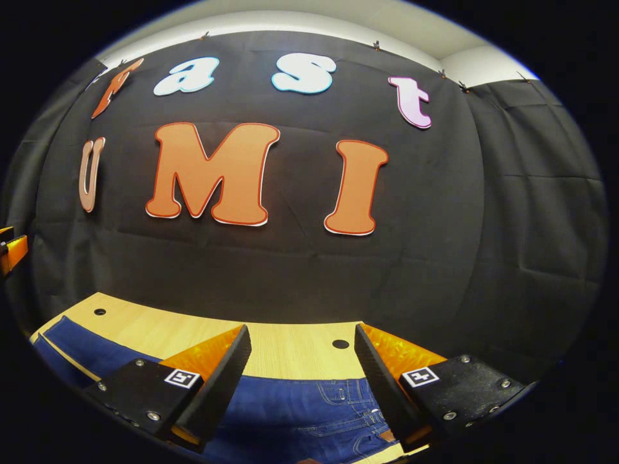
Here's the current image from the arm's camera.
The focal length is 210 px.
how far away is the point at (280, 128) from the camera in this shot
50.0cm from the camera.

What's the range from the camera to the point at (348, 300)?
Close to 68.6cm.

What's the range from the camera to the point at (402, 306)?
It's 71.7cm away.

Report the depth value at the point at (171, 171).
45.9cm or so.

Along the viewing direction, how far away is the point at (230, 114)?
The camera is 45.8cm from the point at (230, 114).

